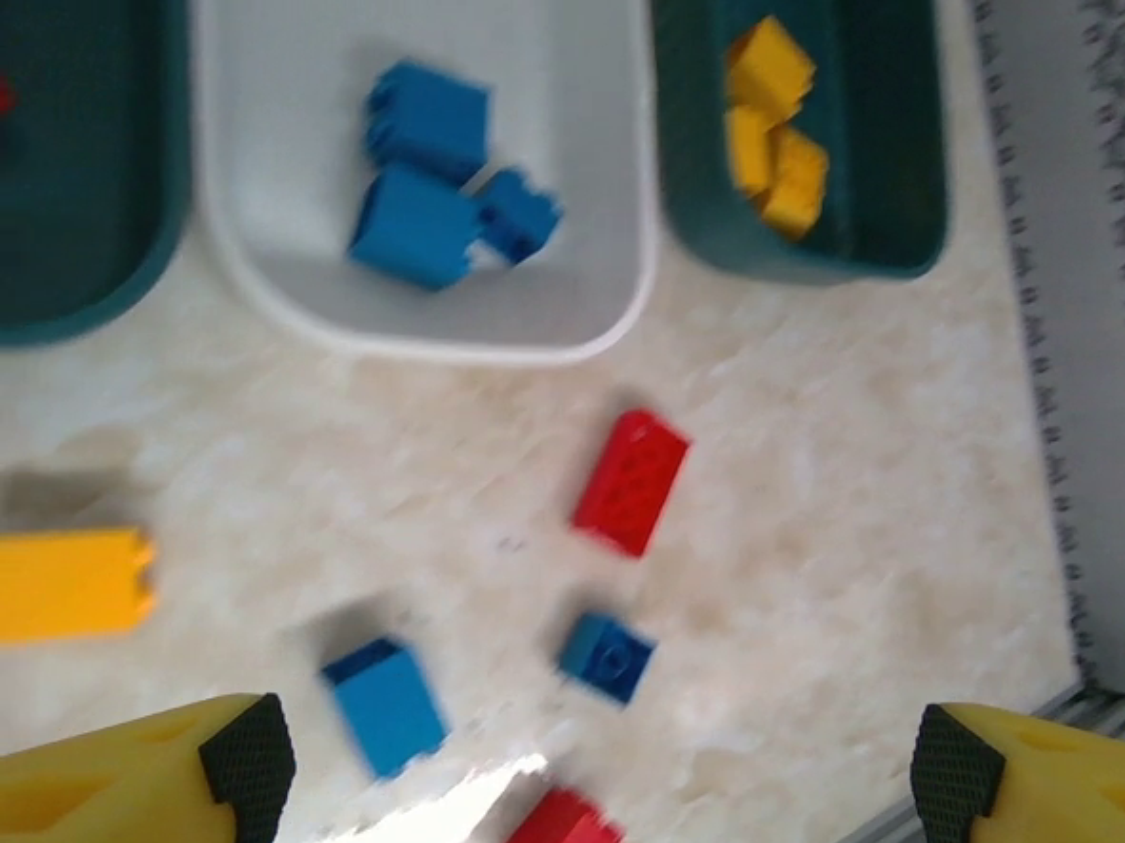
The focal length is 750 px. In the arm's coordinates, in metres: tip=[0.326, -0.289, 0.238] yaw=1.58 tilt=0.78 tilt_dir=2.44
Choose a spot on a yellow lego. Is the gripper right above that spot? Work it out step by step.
Yellow lego: at (69, 585)
Going straight down, the gripper lands at: (278, 602)
Gap right in the picture: about -0.065 m
Gap up in the picture: about 0.009 m
Picture right, in the arm's axes = (cos(yaw), sin(yaw)) = (cos(1.58), sin(1.58)) = (-0.009, 1.000)
Picture up, in the arm's axes = (-sin(yaw), cos(yaw)) = (-1.000, -0.009)
Move = gap right * picture right + gap up * picture up = -0.065 * (-0.009, 1.000) + 0.009 * (-1.000, -0.009) = (-0.008, -0.065) m
Target = tip + move = (0.326, -0.289) + (-0.008, -0.065) = (0.318, -0.354) m
Distance to move = sqrt((-0.008)^2 + (-0.065)^2) = 0.065 m
Lined up (within 0.02 m)? 0.065 >= 0.02, so no
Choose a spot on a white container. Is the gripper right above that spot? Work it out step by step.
White container: at (286, 67)
Going straight down, the gripper lands at: (278, 602)
Gap right in the picture: about -0.010 m
Gap up in the picture: about 0.207 m
Picture right, in the arm's axes = (cos(yaw), sin(yaw)) = (cos(1.58), sin(1.58)) = (-0.009, 1.000)
Picture up, in the arm's axes = (-sin(yaw), cos(yaw)) = (-1.000, -0.009)
Move = gap right * picture right + gap up * picture up = -0.010 * (-0.009, 1.000) + 0.207 * (-1.000, -0.009) = (-0.207, -0.012) m
Target = tip + move = (0.326, -0.289) + (-0.207, -0.012) = (0.119, -0.301) m
Distance to move = sqrt((-0.207)^2 + (-0.012)^2) = 0.207 m
Lined up (within 0.02 m)? 0.207 >= 0.02, so no
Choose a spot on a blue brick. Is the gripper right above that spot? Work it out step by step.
Blue brick: at (377, 684)
Going straight down, the gripper lands at: (278, 602)
Gap right in the picture: about 0.030 m
Gap up in the picture: about -0.028 m
Picture right, in the arm's axes = (cos(yaw), sin(yaw)) = (cos(1.58), sin(1.58)) = (-0.009, 1.000)
Picture up, in the arm's axes = (-sin(yaw), cos(yaw)) = (-1.000, -0.009)
Move = gap right * picture right + gap up * picture up = 0.030 * (-0.009, 1.000) + (-0.028) * (-1.000, -0.009) = (0.028, 0.030) m
Target = tip + move = (0.326, -0.289) + (0.028, 0.030) = (0.354, -0.259) m
Distance to move = sqrt(0.028^2 + 0.030^2) = 0.041 m
Lined up (within 0.02 m)? 0.041 >= 0.02, so no
